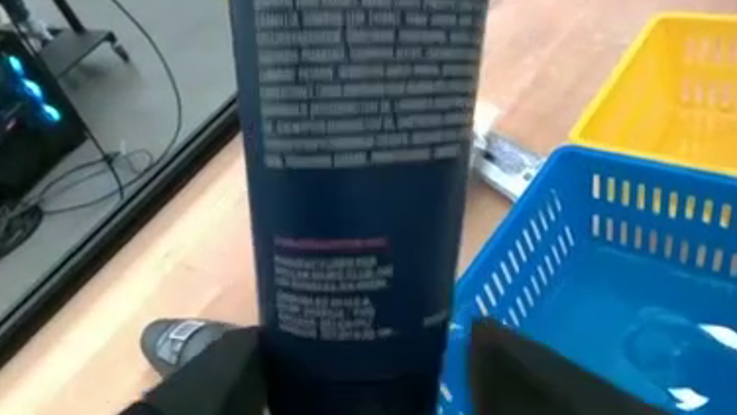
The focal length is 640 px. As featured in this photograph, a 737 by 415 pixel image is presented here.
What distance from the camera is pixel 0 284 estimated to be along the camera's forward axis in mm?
2011

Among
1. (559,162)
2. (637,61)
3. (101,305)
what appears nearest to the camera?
(559,162)

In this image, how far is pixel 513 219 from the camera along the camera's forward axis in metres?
0.302

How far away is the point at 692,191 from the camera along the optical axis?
0.296 meters

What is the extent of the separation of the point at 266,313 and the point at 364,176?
2.8 cm

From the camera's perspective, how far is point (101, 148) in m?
2.433

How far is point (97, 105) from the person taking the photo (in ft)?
8.956

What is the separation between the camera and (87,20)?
3451 millimetres

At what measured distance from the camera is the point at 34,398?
38.9 centimetres

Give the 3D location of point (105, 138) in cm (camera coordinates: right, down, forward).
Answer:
(-106.7, -27.9, 248.8)

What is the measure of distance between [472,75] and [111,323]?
0.390m

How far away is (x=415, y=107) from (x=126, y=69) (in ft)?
10.107

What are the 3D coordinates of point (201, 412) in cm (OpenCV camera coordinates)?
(-1.9, 2.3, 7.0)

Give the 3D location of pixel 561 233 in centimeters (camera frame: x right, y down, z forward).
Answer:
(9.6, 1.3, 33.4)

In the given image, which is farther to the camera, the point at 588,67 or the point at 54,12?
the point at 54,12

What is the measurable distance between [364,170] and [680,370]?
10.02 inches

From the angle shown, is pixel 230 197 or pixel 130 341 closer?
pixel 130 341

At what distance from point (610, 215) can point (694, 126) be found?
0.328ft

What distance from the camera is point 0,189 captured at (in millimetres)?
2341

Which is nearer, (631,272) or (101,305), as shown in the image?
(631,272)

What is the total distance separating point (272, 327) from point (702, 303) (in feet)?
0.889

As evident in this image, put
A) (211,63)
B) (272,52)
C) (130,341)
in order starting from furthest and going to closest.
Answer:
(211,63) > (130,341) > (272,52)

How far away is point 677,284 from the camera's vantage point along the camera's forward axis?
0.318 meters
